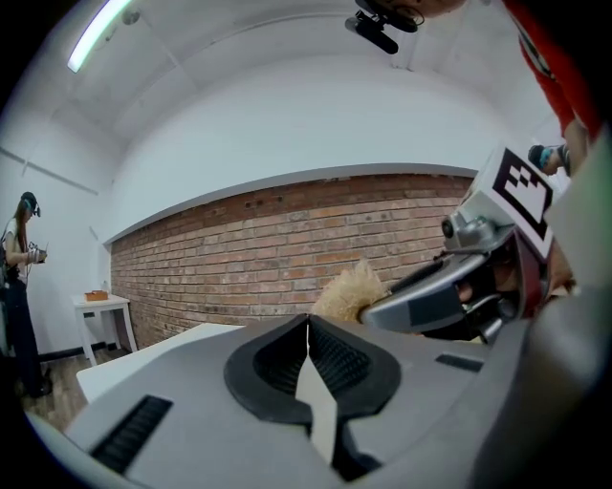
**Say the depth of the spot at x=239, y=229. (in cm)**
It's 76.5 centimeters away.

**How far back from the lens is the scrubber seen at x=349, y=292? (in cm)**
Roughly 11.2 centimeters from the viewpoint.

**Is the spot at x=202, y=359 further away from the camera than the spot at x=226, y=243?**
No.

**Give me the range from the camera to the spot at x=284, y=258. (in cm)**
That's 71.4 centimeters.

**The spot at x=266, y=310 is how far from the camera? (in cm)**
It's roughly 69.2 centimeters from the lens.

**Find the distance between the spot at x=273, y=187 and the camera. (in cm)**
77.2 centimeters, roughly.

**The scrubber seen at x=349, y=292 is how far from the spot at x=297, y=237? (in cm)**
roughly 61.7 centimeters

